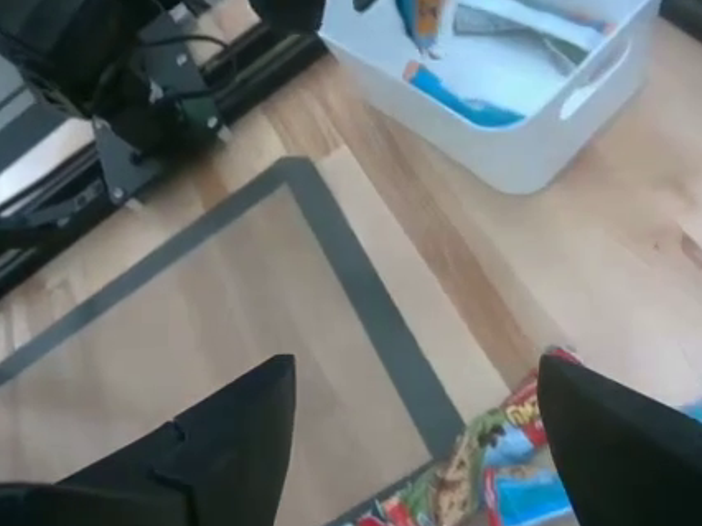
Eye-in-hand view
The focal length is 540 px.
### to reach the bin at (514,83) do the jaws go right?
yes

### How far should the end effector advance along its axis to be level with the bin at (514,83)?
Still 306 mm.

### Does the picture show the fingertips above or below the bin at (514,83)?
The fingertips appear below the bin at (514,83) in the picture.

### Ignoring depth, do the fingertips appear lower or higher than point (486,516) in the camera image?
In the camera image, the fingertips appear higher than point (486,516).

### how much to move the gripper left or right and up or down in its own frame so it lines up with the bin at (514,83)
It's 92 mm right and 56 mm up.

